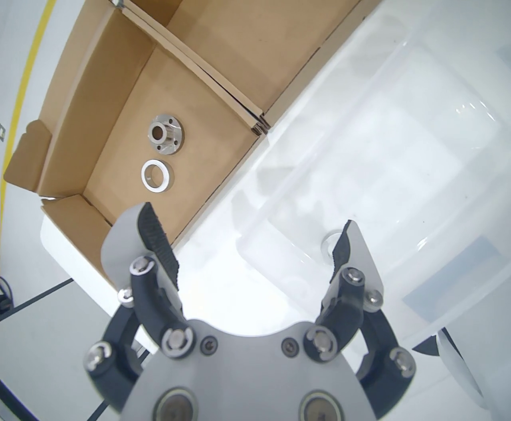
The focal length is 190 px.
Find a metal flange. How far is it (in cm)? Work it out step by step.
Position in the image: (164, 133)
Opposite edges: (165, 114), (165, 154)
Size in pixels = 154 - 114 = 40 px
Physical size ~ 5.6 cm
Depth = focal length * physical size / size in pixels = 190 * 5.6 / 40 = 26.6 cm
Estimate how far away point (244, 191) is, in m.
0.27
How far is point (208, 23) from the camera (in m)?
0.23
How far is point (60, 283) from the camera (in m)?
0.61
